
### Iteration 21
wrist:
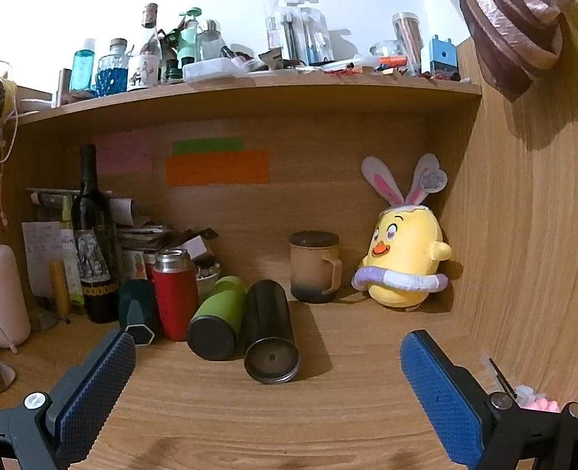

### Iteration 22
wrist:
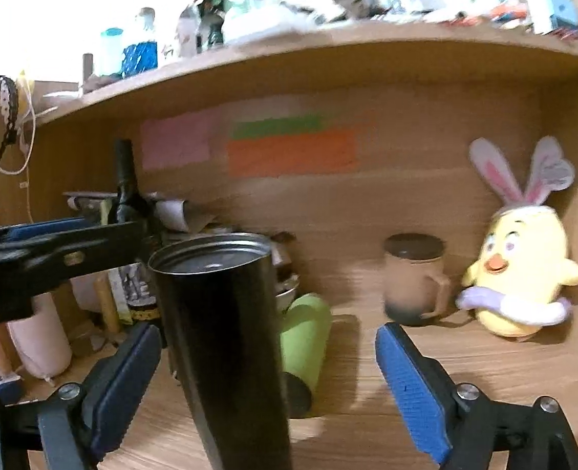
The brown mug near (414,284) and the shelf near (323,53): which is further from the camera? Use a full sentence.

Of the pair the brown mug near (414,284) and the shelf near (323,53), the one farther out is the brown mug.

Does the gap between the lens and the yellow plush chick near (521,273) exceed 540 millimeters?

No

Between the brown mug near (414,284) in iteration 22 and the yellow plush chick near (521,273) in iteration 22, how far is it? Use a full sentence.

The direct distance between the yellow plush chick near (521,273) in iteration 22 and the brown mug near (414,284) in iteration 22 works out to 149 millimeters.

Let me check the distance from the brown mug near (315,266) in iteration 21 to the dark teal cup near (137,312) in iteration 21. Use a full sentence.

The actual distance between the brown mug near (315,266) in iteration 21 and the dark teal cup near (137,312) in iteration 21 is close to 298 millimeters.

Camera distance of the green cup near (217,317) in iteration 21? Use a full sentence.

The estimated depth of the green cup near (217,317) in iteration 21 from the camera is 368 millimeters.

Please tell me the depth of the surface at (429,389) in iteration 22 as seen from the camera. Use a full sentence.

From the lens, the surface at (429,389) in iteration 22 is about 76 millimeters away.

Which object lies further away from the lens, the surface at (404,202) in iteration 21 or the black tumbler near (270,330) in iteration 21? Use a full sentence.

As for the surface at (404,202) in iteration 21 and the black tumbler near (270,330) in iteration 21, the farther away is the surface at (404,202) in iteration 21.

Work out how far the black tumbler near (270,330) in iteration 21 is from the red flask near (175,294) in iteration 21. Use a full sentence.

Measured point to point, the black tumbler near (270,330) in iteration 21 and the red flask near (175,294) in iteration 21 are 148 millimeters apart.

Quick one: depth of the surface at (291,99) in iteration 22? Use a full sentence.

The range from the camera to the surface at (291,99) in iteration 22 is 457 millimeters.

